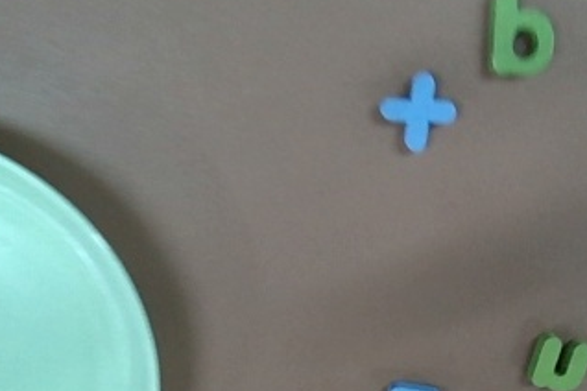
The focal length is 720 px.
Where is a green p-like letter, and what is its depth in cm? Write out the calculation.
Position in the image: (521, 43)
Opposite edges: (490, 30), (554, 30)
Size in pixels = 554 - 490 = 64 px
True size: about 2.5 cm
Depth = focal length * true size / size in pixels = 720 * 2.5 / 64 = 28.1 cm
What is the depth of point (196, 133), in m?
0.29
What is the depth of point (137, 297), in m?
0.27
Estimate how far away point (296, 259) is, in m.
0.30
